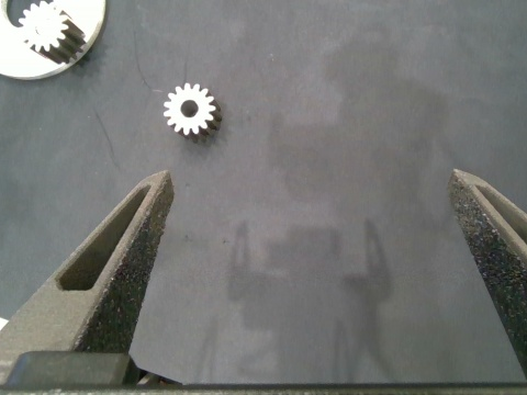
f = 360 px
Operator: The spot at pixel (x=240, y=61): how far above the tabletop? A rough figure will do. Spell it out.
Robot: Zero centimetres.
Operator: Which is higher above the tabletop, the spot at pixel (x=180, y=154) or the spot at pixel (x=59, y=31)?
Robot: The spot at pixel (x=59, y=31).
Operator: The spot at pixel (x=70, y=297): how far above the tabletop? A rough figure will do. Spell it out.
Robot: Twenty-three centimetres.
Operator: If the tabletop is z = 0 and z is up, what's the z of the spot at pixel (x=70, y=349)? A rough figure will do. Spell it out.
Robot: Twenty-four centimetres.
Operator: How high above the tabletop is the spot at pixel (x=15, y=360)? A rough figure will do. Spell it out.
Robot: Twenty-four centimetres.
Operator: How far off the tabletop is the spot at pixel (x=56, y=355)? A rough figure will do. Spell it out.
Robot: Twenty-four centimetres.
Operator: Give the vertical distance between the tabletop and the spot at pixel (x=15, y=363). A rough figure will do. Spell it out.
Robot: Twenty-four centimetres.
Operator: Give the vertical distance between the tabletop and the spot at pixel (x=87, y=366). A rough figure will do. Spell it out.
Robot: Twenty-four centimetres.
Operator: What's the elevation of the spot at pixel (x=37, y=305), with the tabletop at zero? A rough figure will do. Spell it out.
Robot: Twenty-three centimetres.
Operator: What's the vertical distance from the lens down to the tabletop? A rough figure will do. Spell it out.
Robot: Thirty centimetres.
